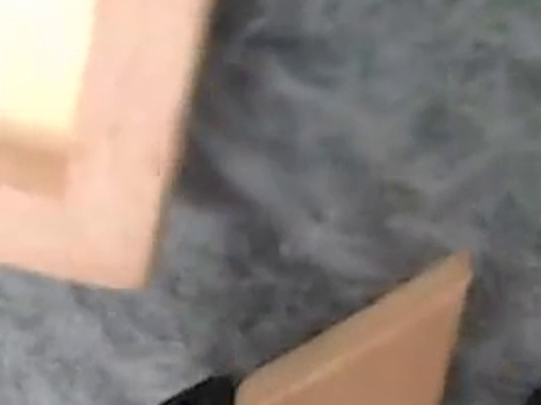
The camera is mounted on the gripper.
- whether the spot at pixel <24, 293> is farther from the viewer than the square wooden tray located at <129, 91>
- Yes.
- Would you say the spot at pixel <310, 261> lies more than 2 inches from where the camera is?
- Yes.
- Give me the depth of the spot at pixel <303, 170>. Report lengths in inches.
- 4.1 inches.
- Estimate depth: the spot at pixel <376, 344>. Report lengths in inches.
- 4.3 inches.
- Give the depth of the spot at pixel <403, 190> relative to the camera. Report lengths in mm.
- 105 millimetres.
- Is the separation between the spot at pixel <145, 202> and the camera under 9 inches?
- Yes.
